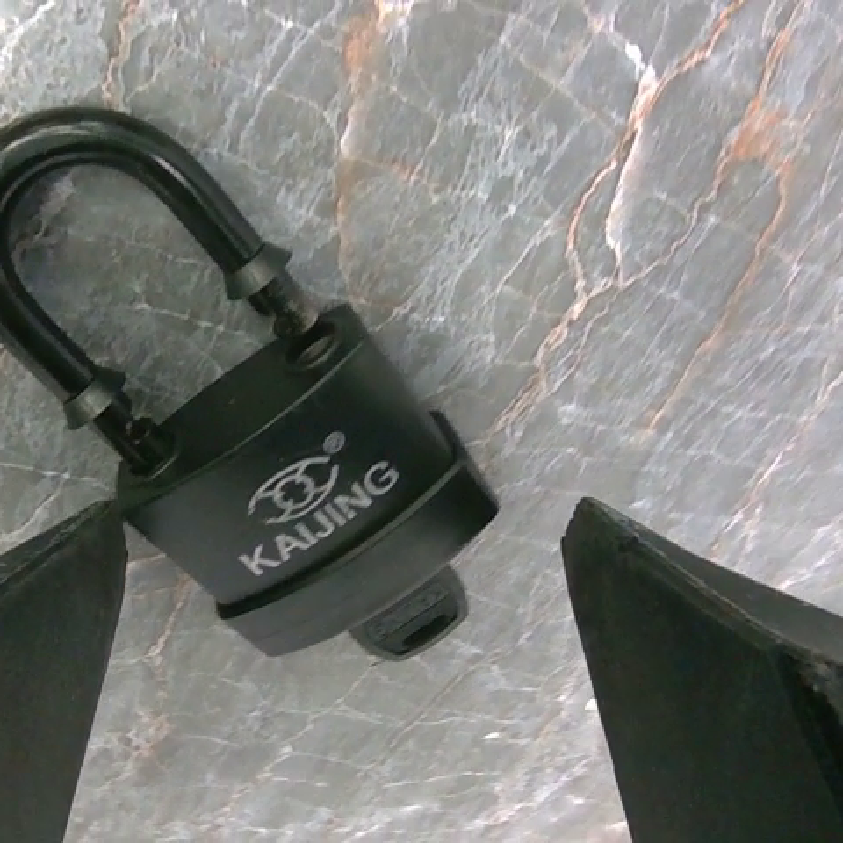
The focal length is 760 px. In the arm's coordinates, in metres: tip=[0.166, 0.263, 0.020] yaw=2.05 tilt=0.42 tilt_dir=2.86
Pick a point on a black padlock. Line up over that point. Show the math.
Black padlock: at (301, 487)
Going straight down, the gripper lands at: (343, 509)
Offset right in the image ~ -0.010 m
Offset up in the image ~ 0.017 m
Image right, in the arm's axes = (cos(yaw), sin(yaw)) = (cos(2.05), sin(2.05)) = (-0.461, 0.887)
Image up, in the arm's axes = (-sin(yaw), cos(yaw)) = (-0.887, -0.461)
Move = offset right * image right + offset up * image up = -0.010 * (-0.461, 0.887) + 0.017 * (-0.887, -0.461) = (-0.010, -0.017) m
Goal = tip + move = (0.166, 0.263) + (-0.010, -0.017) = (0.156, 0.246) m
Distance to move = sqrt((-0.010)**2 + (-0.017)**2) = 0.01972 m
Lined up already (within 0.02 m)? 0.01972 < 0.02, so yes
